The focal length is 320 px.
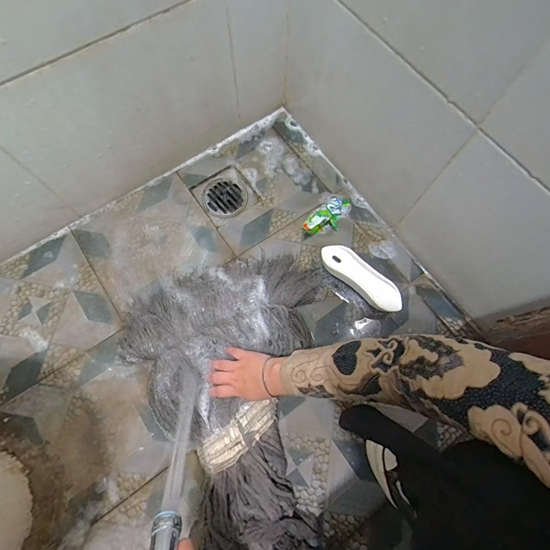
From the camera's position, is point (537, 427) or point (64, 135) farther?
point (64, 135)

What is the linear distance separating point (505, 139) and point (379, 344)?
27.9 cm

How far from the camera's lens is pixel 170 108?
58.6 cm

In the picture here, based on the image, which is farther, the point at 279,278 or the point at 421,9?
the point at 279,278

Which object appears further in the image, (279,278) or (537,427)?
(279,278)

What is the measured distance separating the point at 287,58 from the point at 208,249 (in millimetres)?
409

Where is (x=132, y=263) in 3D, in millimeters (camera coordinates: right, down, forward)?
(-288, -23, 641)

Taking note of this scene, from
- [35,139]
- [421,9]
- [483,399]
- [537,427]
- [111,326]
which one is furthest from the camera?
[111,326]

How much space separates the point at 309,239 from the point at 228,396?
344mm

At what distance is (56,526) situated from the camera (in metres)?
0.50

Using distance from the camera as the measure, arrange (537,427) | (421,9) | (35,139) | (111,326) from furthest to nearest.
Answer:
1. (111,326)
2. (35,139)
3. (421,9)
4. (537,427)

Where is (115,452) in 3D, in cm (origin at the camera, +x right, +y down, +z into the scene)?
(-27.0, 29.9, 53.5)

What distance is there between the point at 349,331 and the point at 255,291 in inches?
7.82

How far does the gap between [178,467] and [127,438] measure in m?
0.18

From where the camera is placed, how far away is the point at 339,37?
0.50 metres

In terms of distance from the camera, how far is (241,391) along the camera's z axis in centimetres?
50.9

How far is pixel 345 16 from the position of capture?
18.62 inches

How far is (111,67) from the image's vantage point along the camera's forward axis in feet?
1.54

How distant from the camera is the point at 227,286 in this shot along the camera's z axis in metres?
0.62

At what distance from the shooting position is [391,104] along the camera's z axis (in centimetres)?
49.5

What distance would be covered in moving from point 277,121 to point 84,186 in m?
0.45

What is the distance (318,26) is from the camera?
524 mm

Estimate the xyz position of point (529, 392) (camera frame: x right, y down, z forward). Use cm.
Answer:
(18.0, 8.3, 22.4)
